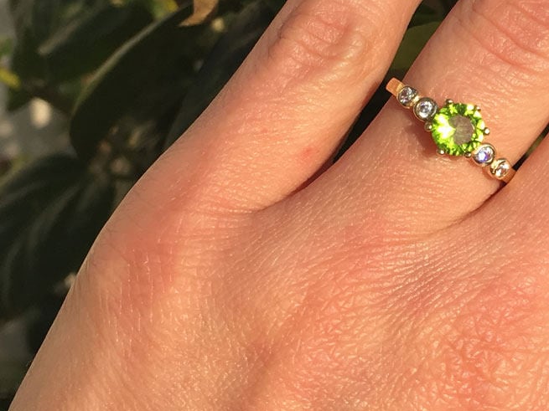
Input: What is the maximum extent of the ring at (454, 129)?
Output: 1.9 cm
